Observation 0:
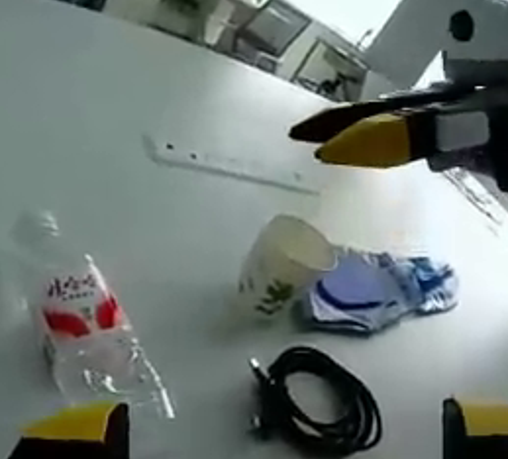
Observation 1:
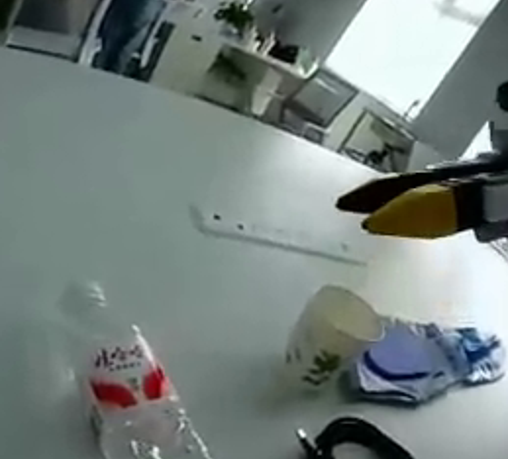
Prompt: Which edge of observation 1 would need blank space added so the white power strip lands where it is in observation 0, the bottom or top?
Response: Bottom.

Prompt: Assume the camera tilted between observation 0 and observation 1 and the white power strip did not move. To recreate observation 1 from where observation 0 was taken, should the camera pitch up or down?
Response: Up.

